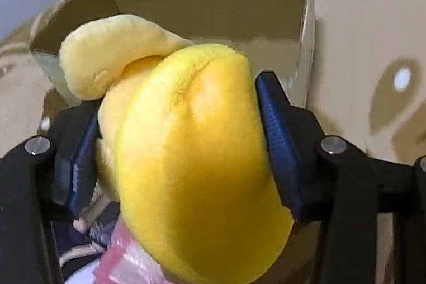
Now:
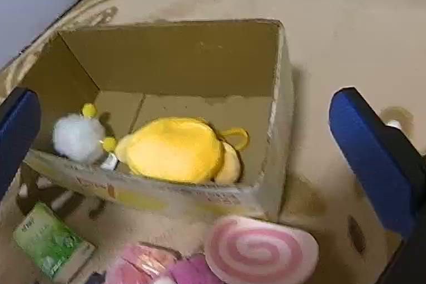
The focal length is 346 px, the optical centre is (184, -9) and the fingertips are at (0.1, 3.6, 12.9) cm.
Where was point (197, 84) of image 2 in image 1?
[227, 23]
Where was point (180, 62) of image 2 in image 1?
out of view
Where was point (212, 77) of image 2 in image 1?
[243, 16]
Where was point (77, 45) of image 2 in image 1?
out of view
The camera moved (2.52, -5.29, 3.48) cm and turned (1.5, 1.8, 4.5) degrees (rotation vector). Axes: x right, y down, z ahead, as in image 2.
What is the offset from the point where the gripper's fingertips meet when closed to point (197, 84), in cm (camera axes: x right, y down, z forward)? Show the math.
Match in image 1: (227, 23)
Lens distortion: small
Corrected for the turn = (227, 23) rotated by (-1.5, -1.8, -4.5) degrees = (219, 29)
Shift in y = 29 - 84 = -55 px
Pixels from centre = 29 - (-9) = 38 px
Depth = (focal length · move down - pixels from centre · move ahead) / shift = (346 · (-5.29) - 38 · 3.48) / (-55) = (-1830.34 - 132.24) / (-55) = -1962.58 / (-55) = 35.7 cm
Right of the camera ≈ 1.3 cm
Down from the camera ≈ 9.8 cm
Offset = (right, down, depth) - fingertips = (1.3, 9.8, 35.7) - (0.1, 3.6, 12.9) = (1.2, 6.2, 22.8) cm
Between the fingers? no
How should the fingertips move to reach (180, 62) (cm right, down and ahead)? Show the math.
Match in image 1: out of view, so can't triangulate
Estimated depth ≈ 33.8 cm
Right of the camera ≈ -0.4 cm
Down from the camera ≈ 7.1 cm
Offset = (right, down, depth) - fingertips = (-0.4, 7.1, 33.8) - (0.1, 3.6, 12.9) = (-0.5, 3.5, 20.9) cm
Between the fingers? no
